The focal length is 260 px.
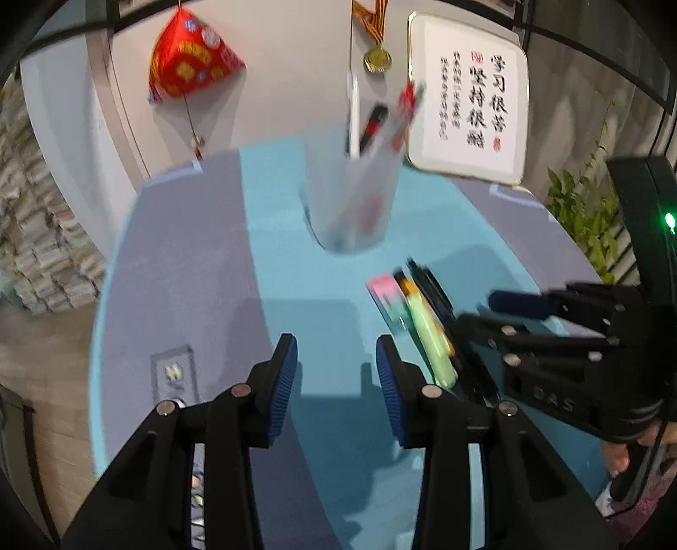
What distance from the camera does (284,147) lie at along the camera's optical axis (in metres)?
0.34

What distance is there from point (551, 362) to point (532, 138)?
3.043 ft

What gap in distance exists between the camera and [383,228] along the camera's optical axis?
219 mm

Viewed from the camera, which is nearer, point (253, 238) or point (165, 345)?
point (165, 345)

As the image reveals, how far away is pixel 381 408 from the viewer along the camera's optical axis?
150 mm

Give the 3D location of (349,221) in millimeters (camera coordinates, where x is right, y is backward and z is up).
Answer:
(7, -193, 41)

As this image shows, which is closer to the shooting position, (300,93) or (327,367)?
(327,367)

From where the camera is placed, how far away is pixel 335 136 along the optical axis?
0.604 ft

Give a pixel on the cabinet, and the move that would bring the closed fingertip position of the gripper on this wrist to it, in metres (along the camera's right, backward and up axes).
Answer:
[287,85], offset (-0.112, -0.311, 0.447)

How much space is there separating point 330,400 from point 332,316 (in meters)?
0.06

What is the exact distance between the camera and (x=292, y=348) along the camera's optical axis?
0.11 meters

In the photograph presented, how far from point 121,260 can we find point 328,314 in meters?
0.24

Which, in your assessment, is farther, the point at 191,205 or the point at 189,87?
the point at 189,87

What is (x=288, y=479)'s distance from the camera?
0.391 ft

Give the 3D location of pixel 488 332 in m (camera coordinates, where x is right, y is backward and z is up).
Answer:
(0.087, -0.131, -0.033)

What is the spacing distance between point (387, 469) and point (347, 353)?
8.5 centimetres

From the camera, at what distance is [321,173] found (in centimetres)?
16.7

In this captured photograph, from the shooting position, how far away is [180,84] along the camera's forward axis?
0.915 ft
